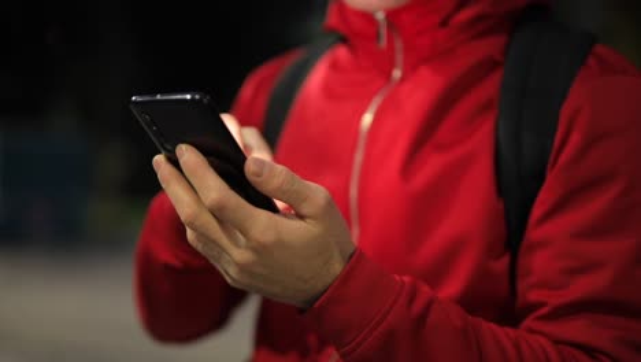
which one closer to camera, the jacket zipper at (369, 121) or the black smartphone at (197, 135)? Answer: The black smartphone sits closer.
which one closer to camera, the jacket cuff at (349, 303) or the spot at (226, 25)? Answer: The jacket cuff at (349, 303) sits closer.
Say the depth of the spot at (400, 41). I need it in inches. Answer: Estimated at 47.7 inches.
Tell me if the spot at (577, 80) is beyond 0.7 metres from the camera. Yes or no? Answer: yes
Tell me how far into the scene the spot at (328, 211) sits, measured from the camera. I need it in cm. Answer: It's about 99.2 centimetres away.
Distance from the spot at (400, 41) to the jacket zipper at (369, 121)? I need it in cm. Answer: Approximately 9.0 centimetres.
